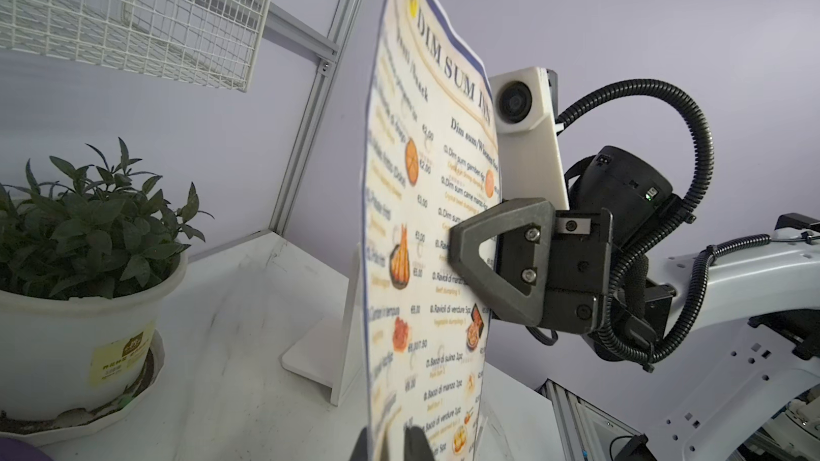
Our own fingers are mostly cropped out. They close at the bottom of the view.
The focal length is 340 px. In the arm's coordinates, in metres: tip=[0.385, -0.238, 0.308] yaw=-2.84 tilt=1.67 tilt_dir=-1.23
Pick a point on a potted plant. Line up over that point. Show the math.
Potted plant: pixel (61, 265)
Spot straight below the gripper: (395, 450)
Offset right in the image ≈ -0.235 m
Offset up in the image ≈ 0.180 m
Image right, in the arm's axes = (cos(yaw), sin(yaw)) = (cos(-2.84), sin(-2.84)) = (-0.955, -0.297)
Image up, in the arm's axes = (-sin(yaw), cos(yaw)) = (0.297, -0.955)
Move = offset right × image right + offset up × image up = -0.235 × (-0.955, -0.297) + 0.180 × (0.297, -0.955) = (0.278, -0.102) m
Goal = tip + move = (0.385, -0.238) + (0.278, -0.102) = (0.663, -0.340) m
Distance to move = √(0.278² + (-0.102)²) = 0.296 m
Lined up before moving (within 0.02 m)? 0.296 ≥ 0.02, so no
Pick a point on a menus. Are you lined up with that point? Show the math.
Menus: pixel (430, 149)
Spot straight below the gripper: (395, 450)
Offset right in the image ≈ -0.015 m, after correcting for the viewing angle (in raw pixels, the point is right of the landing spot)
Offset up in the image ≈ 0.065 m
Image right, in the arm's axes = (cos(yaw), sin(yaw)) = (cos(-2.84), sin(-2.84)) = (-0.955, -0.297)
Image up, in the arm's axes = (-sin(yaw), cos(yaw)) = (0.297, -0.955)
Move = offset right × image right + offset up × image up = -0.015 × (-0.955, -0.297) + 0.065 × (0.297, -0.955) = (0.034, -0.058) m
Goal = tip + move = (0.385, -0.238) + (0.034, -0.058) = (0.419, -0.296) m
Distance to move = √(0.034² + (-0.058)²) = 0.067 m
Lined up (within 0.02 m)? 0.067 ≥ 0.02, so no
